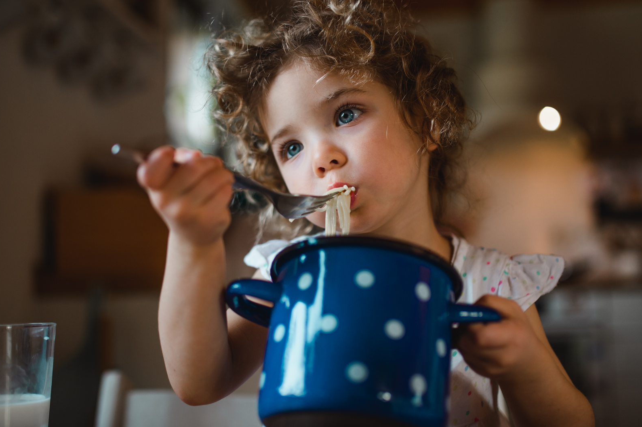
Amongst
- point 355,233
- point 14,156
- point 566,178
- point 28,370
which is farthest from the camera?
point 566,178

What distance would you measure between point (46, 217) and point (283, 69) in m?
1.27

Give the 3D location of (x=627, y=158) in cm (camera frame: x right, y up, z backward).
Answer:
(211, 38, -426)

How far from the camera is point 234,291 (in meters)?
0.44

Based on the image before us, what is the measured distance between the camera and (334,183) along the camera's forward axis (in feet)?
2.18

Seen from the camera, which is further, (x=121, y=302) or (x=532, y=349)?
(x=121, y=302)

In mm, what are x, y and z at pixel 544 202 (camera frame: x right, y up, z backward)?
(1569, 80, -4340)

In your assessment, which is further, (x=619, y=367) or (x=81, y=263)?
(x=619, y=367)

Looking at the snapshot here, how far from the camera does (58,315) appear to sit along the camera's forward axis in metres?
1.67

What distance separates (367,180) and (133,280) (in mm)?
1195

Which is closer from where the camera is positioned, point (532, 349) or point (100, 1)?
point (532, 349)

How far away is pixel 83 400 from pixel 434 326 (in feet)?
4.00

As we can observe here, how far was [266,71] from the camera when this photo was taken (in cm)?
76

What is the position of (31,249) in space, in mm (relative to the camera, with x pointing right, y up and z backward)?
(-787, -97, -1665)

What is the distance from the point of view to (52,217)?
68.8 inches

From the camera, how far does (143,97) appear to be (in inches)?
96.8

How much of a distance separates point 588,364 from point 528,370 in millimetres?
3233

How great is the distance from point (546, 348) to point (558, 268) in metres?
0.19

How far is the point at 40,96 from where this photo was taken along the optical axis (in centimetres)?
173

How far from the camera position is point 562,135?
412 centimetres

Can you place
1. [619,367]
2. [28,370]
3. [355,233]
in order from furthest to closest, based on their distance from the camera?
1. [619,367]
2. [355,233]
3. [28,370]

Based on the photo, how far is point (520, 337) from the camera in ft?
1.44

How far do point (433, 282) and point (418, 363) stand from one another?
5cm
